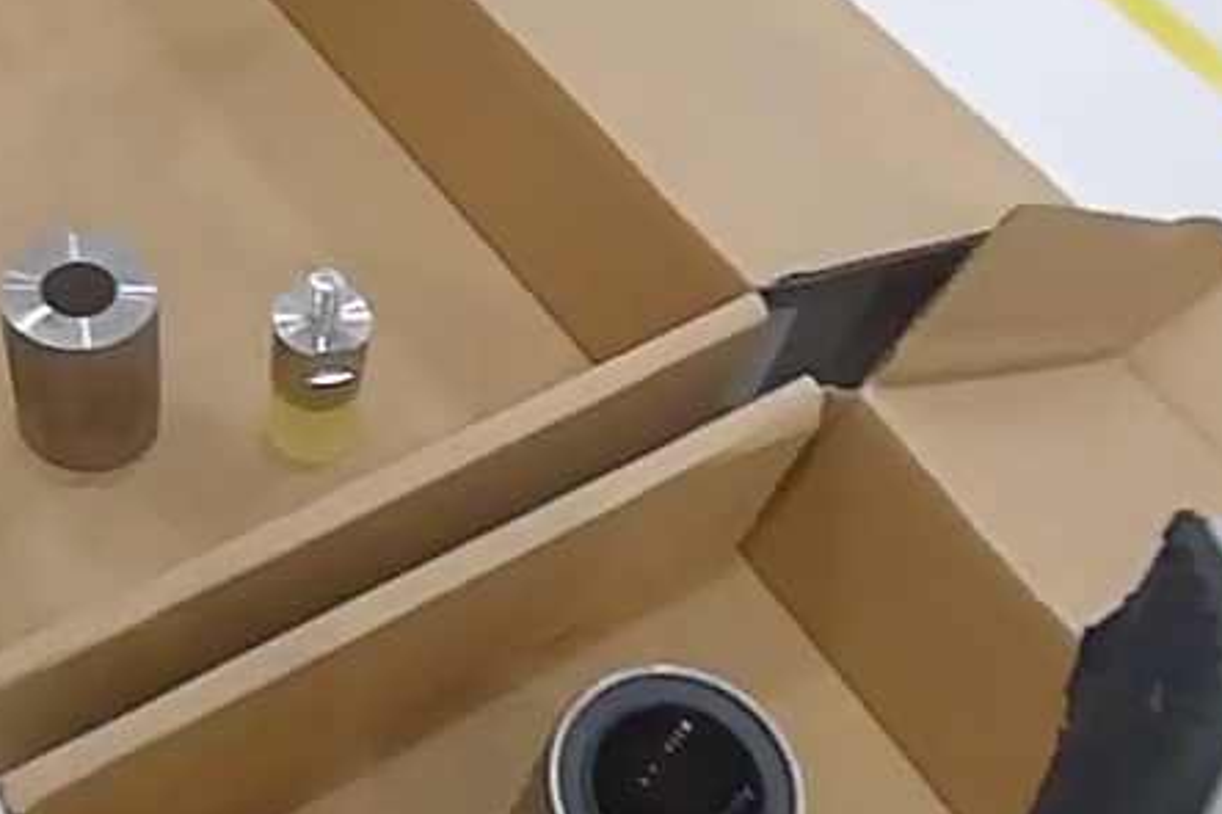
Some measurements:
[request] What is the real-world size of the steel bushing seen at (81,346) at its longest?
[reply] 6.0 cm
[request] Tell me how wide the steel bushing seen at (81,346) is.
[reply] 3.5 cm
